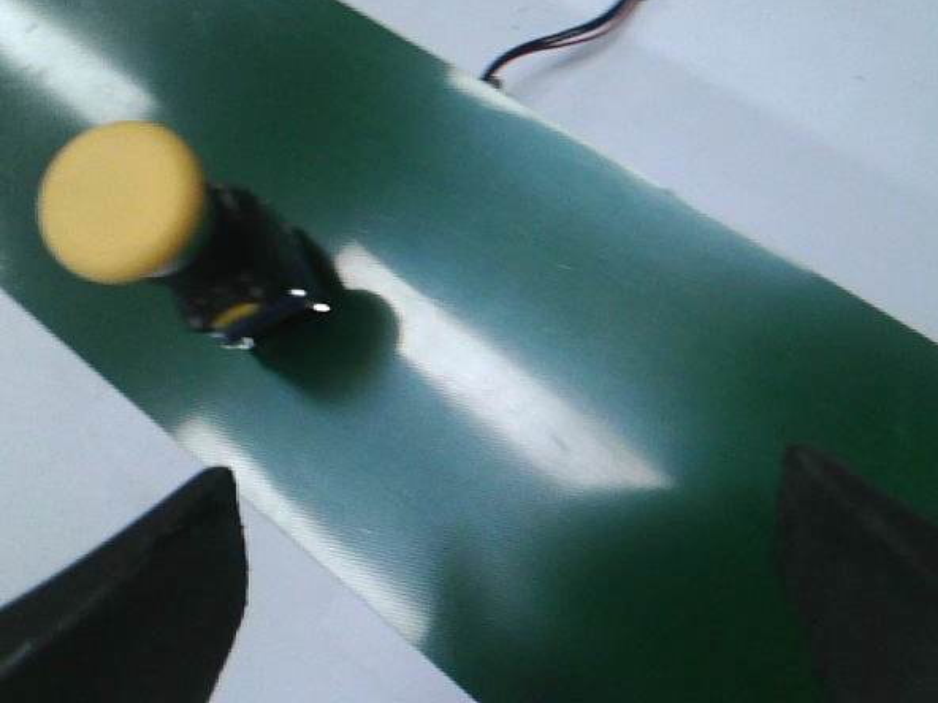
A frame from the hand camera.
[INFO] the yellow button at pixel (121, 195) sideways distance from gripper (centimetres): 7 to the left
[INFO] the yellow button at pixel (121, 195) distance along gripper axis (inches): 2
